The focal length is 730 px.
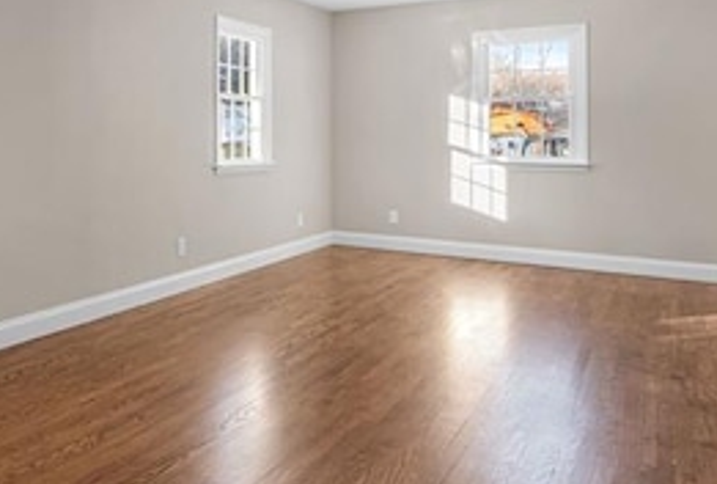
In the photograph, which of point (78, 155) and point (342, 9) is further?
point (342, 9)

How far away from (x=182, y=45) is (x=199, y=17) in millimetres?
345

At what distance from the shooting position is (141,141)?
4983 mm

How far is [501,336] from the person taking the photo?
4.85 m

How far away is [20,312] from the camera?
4018 mm

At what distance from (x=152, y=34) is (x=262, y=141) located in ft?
6.22

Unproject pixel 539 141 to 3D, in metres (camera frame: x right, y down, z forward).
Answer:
(1.57, -0.99, 7.42)

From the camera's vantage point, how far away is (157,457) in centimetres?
277

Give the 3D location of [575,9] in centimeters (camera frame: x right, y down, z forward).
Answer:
(185, -213, 710)

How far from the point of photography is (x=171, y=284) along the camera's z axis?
5406 millimetres

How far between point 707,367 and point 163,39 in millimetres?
3814

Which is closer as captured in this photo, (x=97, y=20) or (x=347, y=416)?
(x=347, y=416)

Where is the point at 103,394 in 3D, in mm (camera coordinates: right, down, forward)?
(-1201, 715, 3347)

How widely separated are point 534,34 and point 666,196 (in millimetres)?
1764

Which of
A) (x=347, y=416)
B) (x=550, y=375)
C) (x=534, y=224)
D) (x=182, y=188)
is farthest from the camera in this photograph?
(x=534, y=224)

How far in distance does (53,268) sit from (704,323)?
415 cm

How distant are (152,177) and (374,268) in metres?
2.47

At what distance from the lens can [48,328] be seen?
13.9 feet

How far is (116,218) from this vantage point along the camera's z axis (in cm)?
479

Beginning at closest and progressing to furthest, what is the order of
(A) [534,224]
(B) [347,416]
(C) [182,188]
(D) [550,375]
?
(B) [347,416] < (D) [550,375] < (C) [182,188] < (A) [534,224]

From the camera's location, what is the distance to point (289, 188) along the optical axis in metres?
7.25

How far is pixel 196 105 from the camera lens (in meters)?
5.61

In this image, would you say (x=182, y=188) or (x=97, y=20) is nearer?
(x=97, y=20)
